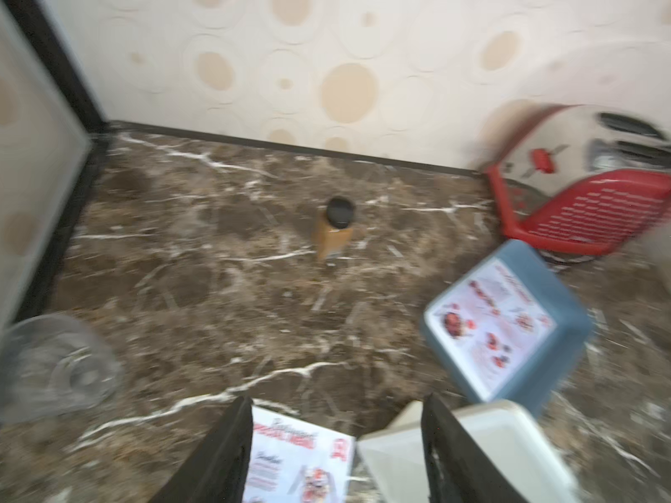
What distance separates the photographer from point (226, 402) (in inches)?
13.40

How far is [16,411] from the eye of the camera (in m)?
0.297

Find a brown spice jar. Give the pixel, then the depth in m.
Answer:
(336, 231), 0.376 m

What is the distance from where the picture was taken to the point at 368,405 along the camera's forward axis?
372 millimetres

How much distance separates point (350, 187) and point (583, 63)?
441 mm

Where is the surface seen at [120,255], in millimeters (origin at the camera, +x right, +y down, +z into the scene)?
(-295, 6, 389)

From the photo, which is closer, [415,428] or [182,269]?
[415,428]

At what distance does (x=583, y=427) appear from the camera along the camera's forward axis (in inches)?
16.67

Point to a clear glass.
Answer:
(54,370)

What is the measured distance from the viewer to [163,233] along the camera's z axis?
16.38 inches

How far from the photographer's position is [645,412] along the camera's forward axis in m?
0.457

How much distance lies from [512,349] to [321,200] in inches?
15.36

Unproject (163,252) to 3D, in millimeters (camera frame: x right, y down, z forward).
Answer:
(-246, 1, 404)

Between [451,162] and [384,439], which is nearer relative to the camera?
[384,439]

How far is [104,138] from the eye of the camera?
0.482 meters

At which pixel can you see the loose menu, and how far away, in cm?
[298, 457], 33.1 cm

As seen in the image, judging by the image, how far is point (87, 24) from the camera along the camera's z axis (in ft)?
1.271

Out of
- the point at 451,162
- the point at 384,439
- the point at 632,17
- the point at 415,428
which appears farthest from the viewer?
the point at 451,162

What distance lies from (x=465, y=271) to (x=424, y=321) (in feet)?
0.432

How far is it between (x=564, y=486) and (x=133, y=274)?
0.479 m
